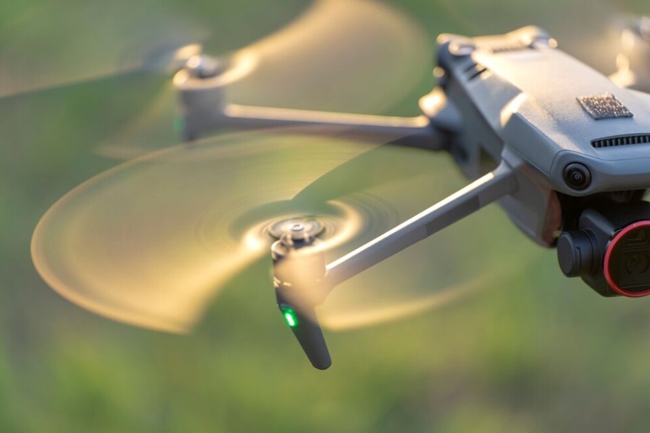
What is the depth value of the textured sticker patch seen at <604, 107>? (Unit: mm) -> 468 mm
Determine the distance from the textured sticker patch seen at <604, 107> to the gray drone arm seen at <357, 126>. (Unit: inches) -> 5.8 in
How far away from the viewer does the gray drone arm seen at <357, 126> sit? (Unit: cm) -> 58.8 cm
